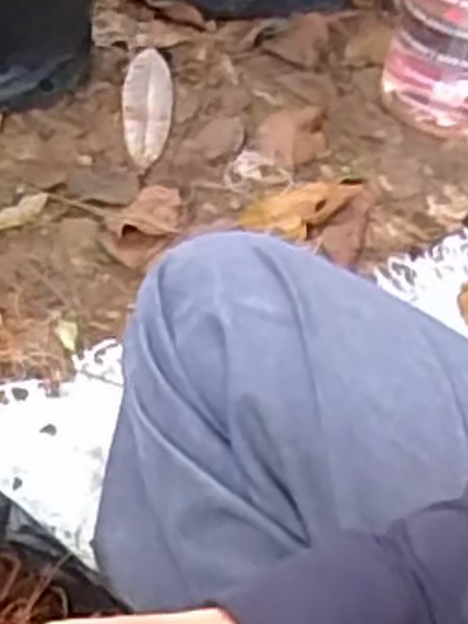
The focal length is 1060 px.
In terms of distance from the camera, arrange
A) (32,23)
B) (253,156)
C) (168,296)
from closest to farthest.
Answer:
1. (168,296)
2. (32,23)
3. (253,156)

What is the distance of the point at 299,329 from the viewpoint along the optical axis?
0.53m

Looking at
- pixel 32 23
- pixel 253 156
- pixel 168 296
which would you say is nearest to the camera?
pixel 168 296

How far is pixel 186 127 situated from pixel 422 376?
1.399 feet

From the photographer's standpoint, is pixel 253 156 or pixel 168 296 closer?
pixel 168 296

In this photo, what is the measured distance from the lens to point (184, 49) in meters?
0.96

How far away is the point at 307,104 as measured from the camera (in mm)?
940

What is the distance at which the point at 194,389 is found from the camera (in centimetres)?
52.8

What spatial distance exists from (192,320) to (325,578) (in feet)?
0.64

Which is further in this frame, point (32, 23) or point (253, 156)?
point (253, 156)

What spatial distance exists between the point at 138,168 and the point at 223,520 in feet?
1.31

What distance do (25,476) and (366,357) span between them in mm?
223

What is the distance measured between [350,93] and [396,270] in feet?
0.83

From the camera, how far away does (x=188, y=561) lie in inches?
20.67

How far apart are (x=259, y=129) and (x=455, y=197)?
0.557 feet

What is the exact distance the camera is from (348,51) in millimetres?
1018

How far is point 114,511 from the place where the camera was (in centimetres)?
60.6

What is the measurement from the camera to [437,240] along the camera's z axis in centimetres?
82.5

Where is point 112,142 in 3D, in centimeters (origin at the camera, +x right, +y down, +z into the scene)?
(-10.0, -14.0, 86.2)

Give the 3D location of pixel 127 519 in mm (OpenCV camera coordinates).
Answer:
(-60, 113, 601)

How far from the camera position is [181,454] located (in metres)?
0.53

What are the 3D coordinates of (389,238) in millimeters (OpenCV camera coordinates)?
(116, -57, 820)
